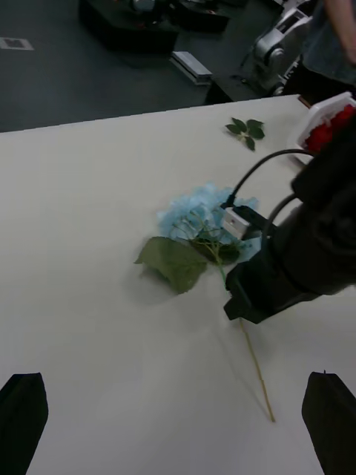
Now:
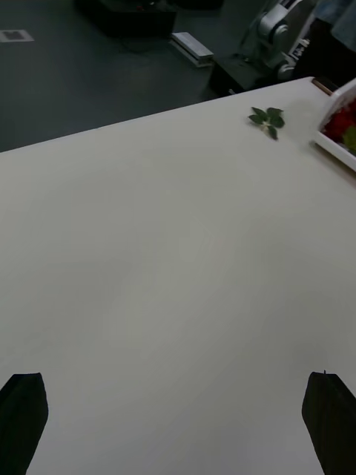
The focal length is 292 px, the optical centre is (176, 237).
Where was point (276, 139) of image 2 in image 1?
[253, 150]
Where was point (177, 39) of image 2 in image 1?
[177, 57]
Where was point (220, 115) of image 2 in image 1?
[197, 122]
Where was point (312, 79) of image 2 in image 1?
[299, 96]
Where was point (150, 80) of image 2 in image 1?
[147, 94]
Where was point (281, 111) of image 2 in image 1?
[262, 124]
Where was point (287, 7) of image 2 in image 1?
[283, 31]
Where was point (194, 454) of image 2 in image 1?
out of view
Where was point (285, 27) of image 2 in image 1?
[280, 50]
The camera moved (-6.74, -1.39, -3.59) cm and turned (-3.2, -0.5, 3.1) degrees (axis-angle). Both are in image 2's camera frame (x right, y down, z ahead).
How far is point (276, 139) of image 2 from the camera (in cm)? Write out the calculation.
In image 1: (253, 150)
Lens distortion: small
Corrected for the turn = (253, 150) rotated by (3.2, 0.5, -3.1) degrees = (252, 127)
Disparity in x = 252 - 276 = -24 px
Pixels from centre = 252 - 176 = 76 px
Depth = (focal length * move right - pixels from centre * move ahead) / disparity = (292 * (-6.74) - 76 * (-3.59)) / (-24) = (-1968.08 - (-272.84)) / (-24) = -1695.24 / (-24) = 70.6 cm
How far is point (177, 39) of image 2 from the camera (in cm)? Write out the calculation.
In image 1: (177, 57)
Lens distortion: small
Corrected for the turn = (177, 57) rotated by (3.2, 0.5, -3.1) degrees = (169, 34)
Disparity in x = 169 - 177 = -8 px, too small to triangulate
Estimated depth: about 250.0 cm
